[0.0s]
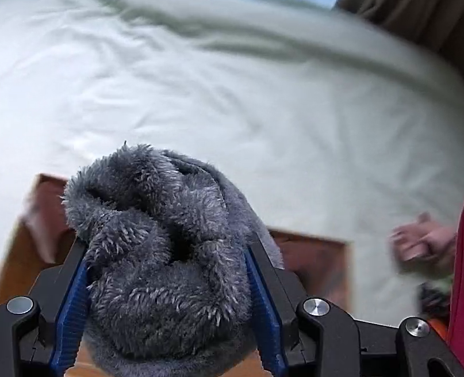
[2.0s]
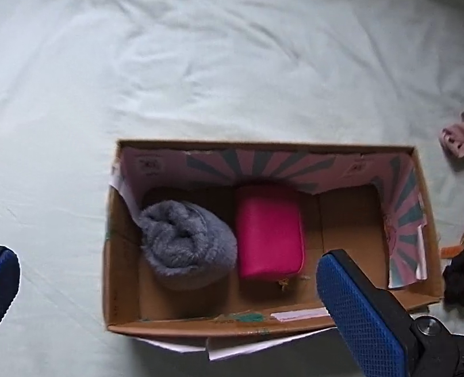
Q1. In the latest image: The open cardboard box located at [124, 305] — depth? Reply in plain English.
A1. Looks like 30.2 centimetres.

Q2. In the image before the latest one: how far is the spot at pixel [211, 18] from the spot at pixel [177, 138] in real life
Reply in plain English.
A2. About 25.2 centimetres, straight-line.

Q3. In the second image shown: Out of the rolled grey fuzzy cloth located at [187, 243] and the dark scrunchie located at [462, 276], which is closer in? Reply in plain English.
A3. The rolled grey fuzzy cloth, by the look of it.

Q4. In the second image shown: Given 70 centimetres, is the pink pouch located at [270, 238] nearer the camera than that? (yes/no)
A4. yes

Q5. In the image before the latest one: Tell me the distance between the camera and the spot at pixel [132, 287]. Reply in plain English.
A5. Looks like 9.7 centimetres.

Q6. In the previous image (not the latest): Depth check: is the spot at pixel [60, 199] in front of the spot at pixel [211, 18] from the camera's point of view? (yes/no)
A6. yes

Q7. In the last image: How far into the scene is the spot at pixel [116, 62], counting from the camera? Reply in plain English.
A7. It's about 46.2 centimetres away.

